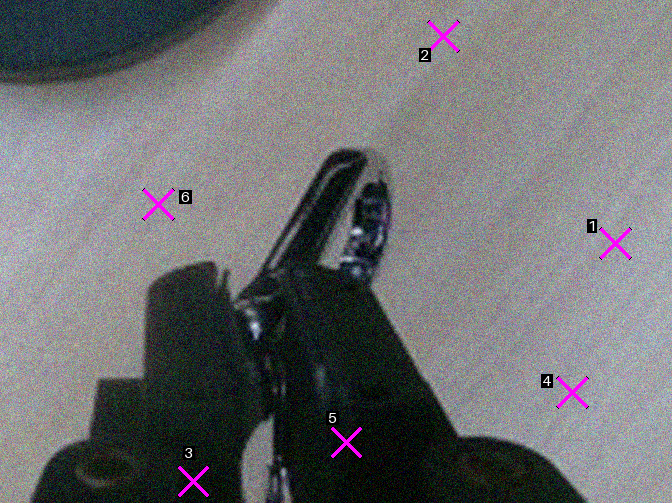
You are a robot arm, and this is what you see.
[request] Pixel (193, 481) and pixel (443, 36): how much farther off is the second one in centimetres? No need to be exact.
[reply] 16 centimetres.
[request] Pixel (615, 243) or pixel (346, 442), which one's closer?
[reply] Pixel (346, 442).
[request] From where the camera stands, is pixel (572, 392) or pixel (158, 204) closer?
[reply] Pixel (158, 204).
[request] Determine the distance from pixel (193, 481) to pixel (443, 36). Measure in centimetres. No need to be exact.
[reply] 18 centimetres.
